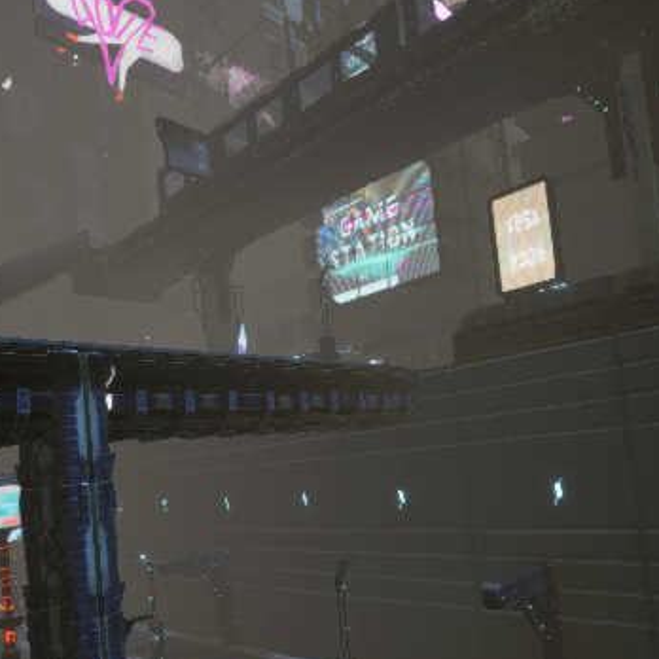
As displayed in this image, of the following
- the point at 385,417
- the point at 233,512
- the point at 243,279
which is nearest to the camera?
the point at 385,417

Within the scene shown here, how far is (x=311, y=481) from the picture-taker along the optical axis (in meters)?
27.2

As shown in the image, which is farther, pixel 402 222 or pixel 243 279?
pixel 243 279

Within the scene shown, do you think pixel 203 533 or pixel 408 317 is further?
pixel 408 317

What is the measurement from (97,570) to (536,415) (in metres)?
13.8

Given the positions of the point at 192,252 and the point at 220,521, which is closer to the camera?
the point at 220,521

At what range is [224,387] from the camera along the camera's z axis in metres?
17.1

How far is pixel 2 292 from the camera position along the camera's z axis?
37.3 metres

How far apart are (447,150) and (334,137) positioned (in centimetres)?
1143

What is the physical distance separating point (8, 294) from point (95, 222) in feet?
123

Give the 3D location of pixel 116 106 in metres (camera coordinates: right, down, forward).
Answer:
(-24.54, -25.29, 78.24)

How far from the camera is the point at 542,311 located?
20.3 meters

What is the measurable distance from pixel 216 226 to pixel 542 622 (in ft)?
92.0

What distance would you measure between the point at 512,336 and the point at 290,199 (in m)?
17.4

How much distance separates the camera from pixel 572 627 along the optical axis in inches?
700

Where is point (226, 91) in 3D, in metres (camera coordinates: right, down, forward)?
(-9.29, -21.63, 61.68)

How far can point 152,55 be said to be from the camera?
63.2 meters

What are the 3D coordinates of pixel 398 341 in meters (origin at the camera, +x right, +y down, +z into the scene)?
(4.62, 1.02, 39.46)

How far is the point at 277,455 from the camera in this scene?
28651 millimetres

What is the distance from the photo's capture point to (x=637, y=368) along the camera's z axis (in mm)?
17444

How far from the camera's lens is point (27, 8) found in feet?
296

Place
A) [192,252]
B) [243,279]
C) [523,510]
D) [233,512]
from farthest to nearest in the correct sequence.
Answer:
[243,279], [192,252], [233,512], [523,510]

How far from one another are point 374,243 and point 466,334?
1807 cm
